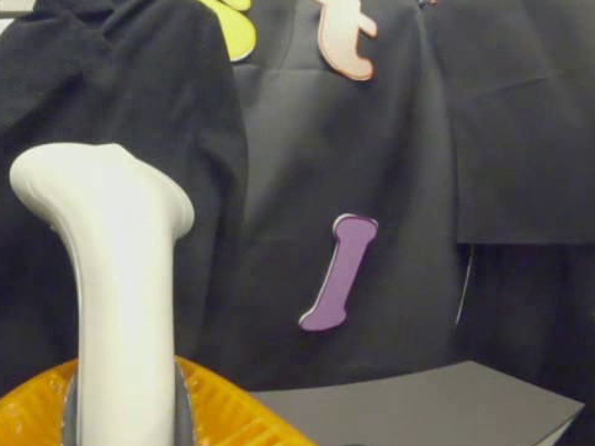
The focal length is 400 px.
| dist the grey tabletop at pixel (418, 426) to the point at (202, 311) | 36.1 centimeters |
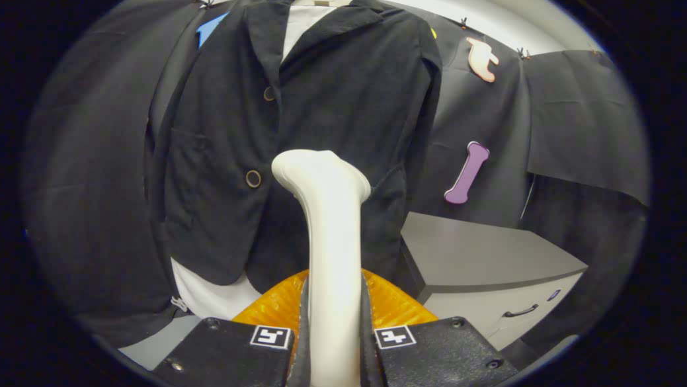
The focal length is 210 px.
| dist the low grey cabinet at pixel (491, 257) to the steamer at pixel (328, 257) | 32.2 centimeters |
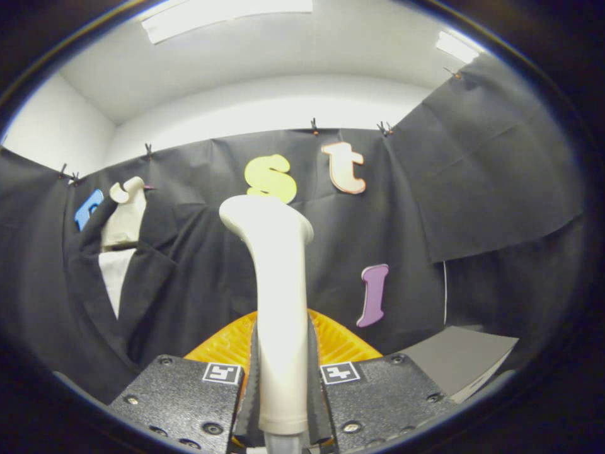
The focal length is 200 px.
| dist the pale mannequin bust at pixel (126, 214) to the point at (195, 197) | 53.7 centimeters |
